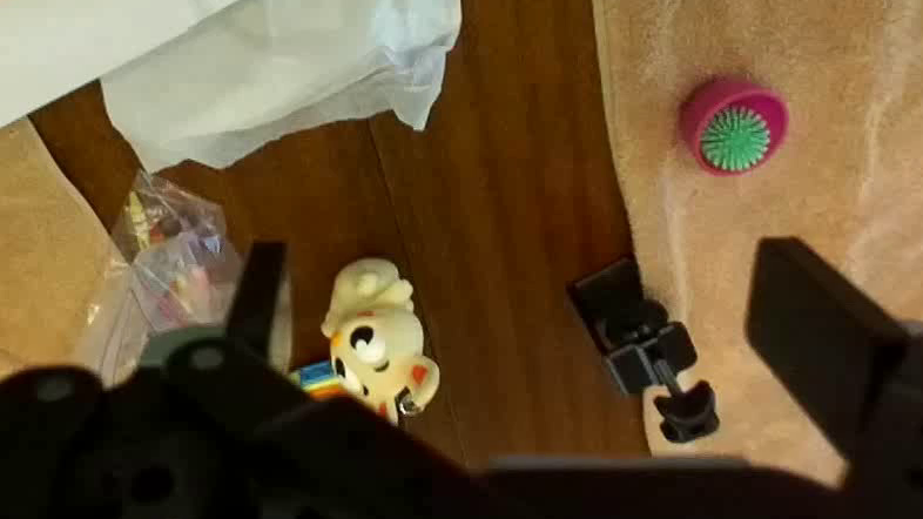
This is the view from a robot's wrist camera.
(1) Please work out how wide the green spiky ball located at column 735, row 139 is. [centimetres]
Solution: 3.8 centimetres
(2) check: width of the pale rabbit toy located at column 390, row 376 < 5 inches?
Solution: Yes
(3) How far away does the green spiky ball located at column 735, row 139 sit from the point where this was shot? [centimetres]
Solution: 50.6 centimetres
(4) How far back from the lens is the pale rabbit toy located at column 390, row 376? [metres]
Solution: 0.475 metres
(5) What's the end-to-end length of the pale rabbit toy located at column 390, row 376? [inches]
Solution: 3.8 inches
